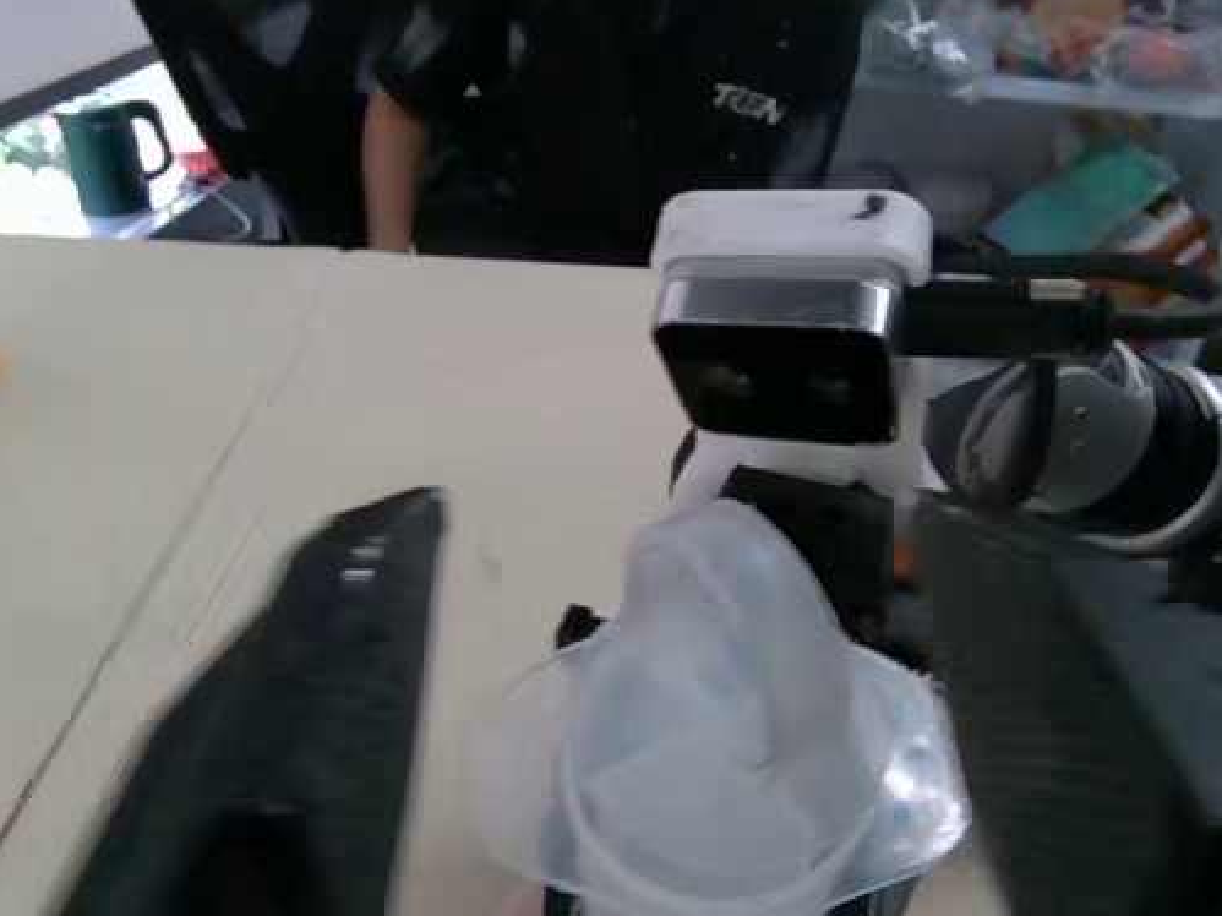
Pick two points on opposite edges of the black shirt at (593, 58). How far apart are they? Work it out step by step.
Actual span ≈ 43.7 cm
Opposite edges: (403, 30), (849, 96)
Span in the image = √((849 − 403)² + (96 − 30)²) = 451 px
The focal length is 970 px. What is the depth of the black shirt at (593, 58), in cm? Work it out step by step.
Depth = focal length × actual span / span in the image = 970 × 43.7 / 451 = 94.0 cm
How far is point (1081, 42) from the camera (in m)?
1.395
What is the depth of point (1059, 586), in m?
0.077
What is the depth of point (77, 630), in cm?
38.7
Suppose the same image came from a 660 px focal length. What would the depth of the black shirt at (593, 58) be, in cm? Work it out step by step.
Depth = focal length × actual span / span in the image = 660 × 43.7 / 451 = 64.0 cm
